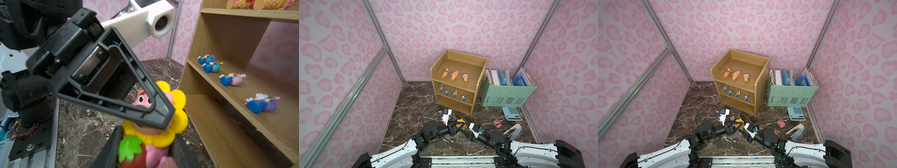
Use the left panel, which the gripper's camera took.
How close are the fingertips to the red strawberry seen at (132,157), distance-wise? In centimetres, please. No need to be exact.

3

